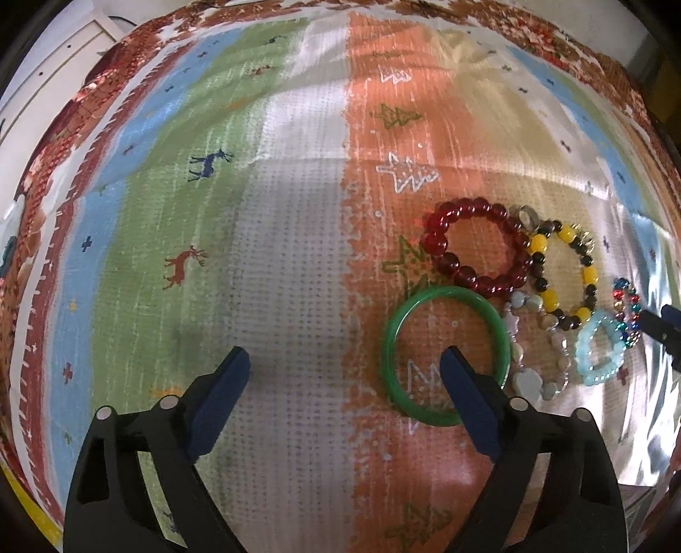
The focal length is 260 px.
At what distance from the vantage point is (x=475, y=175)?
0.16 meters

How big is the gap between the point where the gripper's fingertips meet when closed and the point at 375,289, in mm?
35

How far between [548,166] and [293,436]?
278mm

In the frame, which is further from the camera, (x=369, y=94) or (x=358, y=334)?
(x=369, y=94)

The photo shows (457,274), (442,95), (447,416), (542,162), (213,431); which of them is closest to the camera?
(213,431)

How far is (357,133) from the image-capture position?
0.17 m

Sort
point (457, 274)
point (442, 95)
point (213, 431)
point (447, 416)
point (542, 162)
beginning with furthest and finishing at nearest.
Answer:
point (442, 95), point (542, 162), point (457, 274), point (447, 416), point (213, 431)

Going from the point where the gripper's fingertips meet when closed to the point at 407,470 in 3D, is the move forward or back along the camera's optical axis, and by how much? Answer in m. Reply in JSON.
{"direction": "back", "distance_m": 0.027}

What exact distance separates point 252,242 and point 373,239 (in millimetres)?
69

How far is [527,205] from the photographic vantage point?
15.3 cm

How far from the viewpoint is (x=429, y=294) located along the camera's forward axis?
0.436 feet

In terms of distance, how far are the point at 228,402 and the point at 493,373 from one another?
13.2cm

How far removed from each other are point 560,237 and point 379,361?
164mm

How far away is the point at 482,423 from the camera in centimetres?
6.7

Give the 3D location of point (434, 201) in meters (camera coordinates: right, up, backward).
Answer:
(0.057, 0.050, -0.155)

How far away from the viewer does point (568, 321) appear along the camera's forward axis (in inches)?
4.86

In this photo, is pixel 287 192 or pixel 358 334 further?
pixel 287 192

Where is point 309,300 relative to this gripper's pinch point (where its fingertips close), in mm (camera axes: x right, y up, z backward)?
(-18, 25, -1)

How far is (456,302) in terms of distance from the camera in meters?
0.14

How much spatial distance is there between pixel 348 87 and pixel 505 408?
25.6 centimetres

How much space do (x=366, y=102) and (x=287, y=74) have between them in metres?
0.10

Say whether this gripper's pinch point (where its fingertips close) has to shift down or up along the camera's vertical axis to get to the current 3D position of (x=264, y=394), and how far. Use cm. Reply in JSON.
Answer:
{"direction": "down", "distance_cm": 2.0}

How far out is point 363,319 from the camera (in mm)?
130

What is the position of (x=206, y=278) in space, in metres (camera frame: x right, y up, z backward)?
(-0.079, 0.001, -0.135)

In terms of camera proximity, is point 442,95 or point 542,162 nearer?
point 542,162

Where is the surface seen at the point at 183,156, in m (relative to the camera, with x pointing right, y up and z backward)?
(-0.132, 0.102, -0.166)

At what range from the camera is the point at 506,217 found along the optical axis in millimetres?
148
